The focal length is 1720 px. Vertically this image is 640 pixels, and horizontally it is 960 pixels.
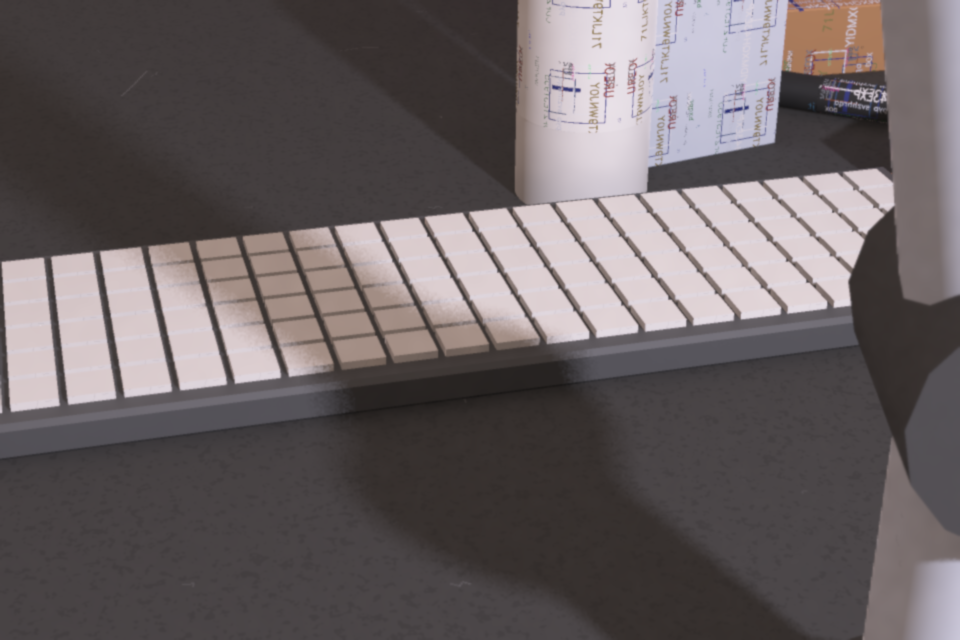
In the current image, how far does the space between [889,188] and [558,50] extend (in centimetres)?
15.7

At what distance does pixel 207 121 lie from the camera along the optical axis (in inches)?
33.54

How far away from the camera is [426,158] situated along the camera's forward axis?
813mm

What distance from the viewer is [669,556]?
0.537m

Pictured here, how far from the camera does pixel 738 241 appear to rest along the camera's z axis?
0.697 m

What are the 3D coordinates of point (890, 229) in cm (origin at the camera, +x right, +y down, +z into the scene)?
(9.2, -2.0, 38.5)

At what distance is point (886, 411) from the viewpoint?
0.369 m

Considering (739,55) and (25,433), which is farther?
(739,55)

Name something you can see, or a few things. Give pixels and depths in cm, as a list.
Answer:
- keyboard [424, 309]: 64.5 cm

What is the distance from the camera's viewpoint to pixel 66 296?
2.137ft

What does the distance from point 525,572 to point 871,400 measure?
16.4 cm

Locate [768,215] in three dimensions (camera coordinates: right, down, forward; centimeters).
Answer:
(12.1, -4.4, 71.9)

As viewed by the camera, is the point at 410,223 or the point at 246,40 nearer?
the point at 410,223

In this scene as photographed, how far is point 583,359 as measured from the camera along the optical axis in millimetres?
623

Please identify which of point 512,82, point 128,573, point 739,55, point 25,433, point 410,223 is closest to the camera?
point 128,573

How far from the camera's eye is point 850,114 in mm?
856

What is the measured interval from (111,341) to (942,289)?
36.0 cm

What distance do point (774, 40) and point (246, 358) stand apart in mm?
328
